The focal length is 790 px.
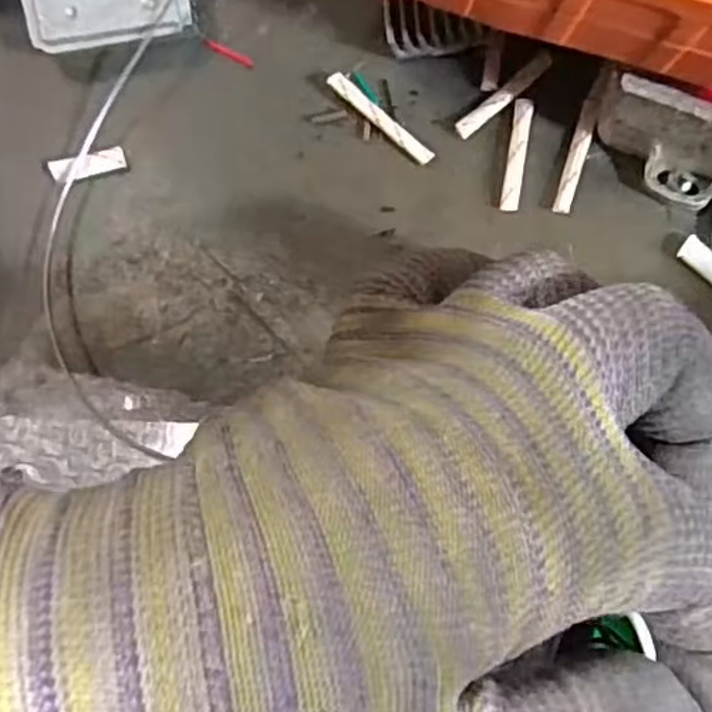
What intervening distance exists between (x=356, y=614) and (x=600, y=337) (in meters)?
0.07

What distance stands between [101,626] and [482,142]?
163mm

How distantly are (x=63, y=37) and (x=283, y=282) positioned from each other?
0.307ft

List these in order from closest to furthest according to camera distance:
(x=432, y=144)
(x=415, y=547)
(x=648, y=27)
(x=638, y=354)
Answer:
(x=415, y=547), (x=638, y=354), (x=648, y=27), (x=432, y=144)

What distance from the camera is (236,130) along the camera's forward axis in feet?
0.77

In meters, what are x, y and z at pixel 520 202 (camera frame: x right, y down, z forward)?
(0.047, -0.042, 0.218)

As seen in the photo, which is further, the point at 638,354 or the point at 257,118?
the point at 257,118

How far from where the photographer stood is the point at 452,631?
0.11m

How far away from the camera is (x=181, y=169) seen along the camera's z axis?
0.23m

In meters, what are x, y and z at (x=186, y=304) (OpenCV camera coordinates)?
(-0.046, -0.014, 0.226)

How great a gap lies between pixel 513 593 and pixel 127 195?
0.17 m

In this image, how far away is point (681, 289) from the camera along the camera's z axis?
20.7 centimetres

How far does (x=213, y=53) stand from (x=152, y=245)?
2.38 inches

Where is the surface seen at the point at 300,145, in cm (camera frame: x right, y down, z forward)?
(-1.5, -6.0, 23.0)

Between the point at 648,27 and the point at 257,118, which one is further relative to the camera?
the point at 257,118

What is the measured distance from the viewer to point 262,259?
0.23 metres

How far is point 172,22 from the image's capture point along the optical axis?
22.9 centimetres

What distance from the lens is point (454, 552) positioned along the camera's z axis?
0.11m

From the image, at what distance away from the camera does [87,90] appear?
0.791ft

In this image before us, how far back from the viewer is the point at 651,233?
0.691ft

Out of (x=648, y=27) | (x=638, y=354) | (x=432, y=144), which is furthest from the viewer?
(x=432, y=144)

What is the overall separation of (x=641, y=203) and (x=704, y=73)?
0.05 m
